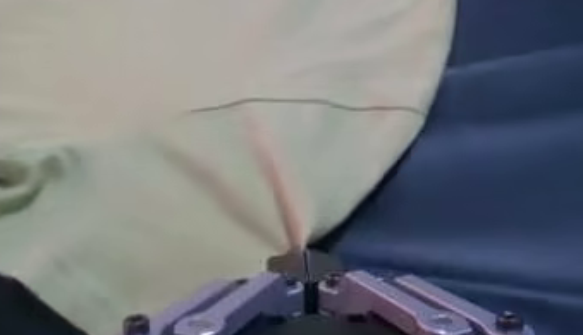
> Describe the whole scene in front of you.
A pale cream-green piece of fabric with a curved edge lies over a dark blue, wrinkled cloth-like surface. A thin dark line runs across the pale fabric, and folds lead down to the tips of my metal gripper at the bottom of the view.
> The point at pixel x=119, y=26 is how far from pixel x=112, y=261?
17.3 cm
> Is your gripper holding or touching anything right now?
Yes, my gripper is pinching the edge of the pale fabric.
> What's the camera depth reading for the point at pixel x=119, y=26?
36.3 cm
> Quick check: how far is pixel x=429, y=97 from pixel x=78, y=217?
19.5 cm
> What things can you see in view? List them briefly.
Pale fabric, dark blue fabric, gripper jaws
> Please determine whether pixel x=332, y=45 is closer to the camera than pixel x=528, y=191.
No
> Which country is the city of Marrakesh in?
Marrakesh is in Morocco.
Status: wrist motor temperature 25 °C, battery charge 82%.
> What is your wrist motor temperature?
My wrist motor temperature is 25 °C.
